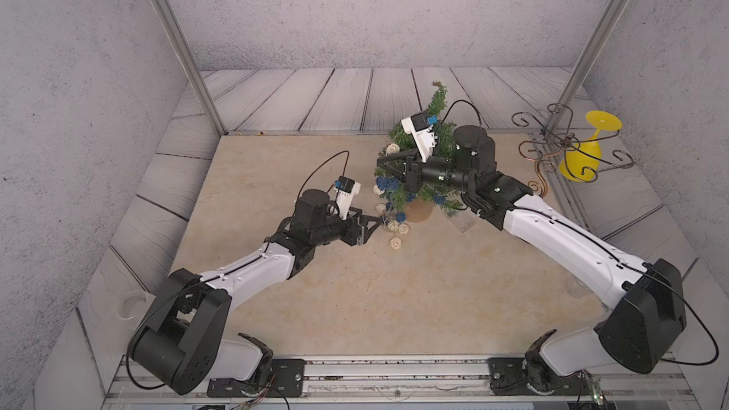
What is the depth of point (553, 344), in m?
0.623
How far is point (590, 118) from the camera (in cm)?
80.2
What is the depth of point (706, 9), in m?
0.685
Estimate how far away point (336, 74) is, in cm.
110.1
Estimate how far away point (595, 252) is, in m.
0.466
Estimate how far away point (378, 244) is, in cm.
95.4
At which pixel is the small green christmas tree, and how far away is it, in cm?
(419, 206), 97.4 cm
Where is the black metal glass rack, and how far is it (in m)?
(554, 131), 1.242 m
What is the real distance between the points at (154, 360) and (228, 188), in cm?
71.0
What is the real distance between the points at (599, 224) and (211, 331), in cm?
105.2
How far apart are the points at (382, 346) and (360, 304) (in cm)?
10.6
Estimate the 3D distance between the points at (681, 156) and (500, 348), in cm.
57.8
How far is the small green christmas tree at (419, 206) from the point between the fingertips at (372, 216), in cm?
18.1
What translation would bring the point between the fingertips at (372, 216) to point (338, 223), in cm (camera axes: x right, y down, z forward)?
-7.6, 0.0, -9.3
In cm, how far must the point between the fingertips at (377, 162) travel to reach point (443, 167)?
14.1
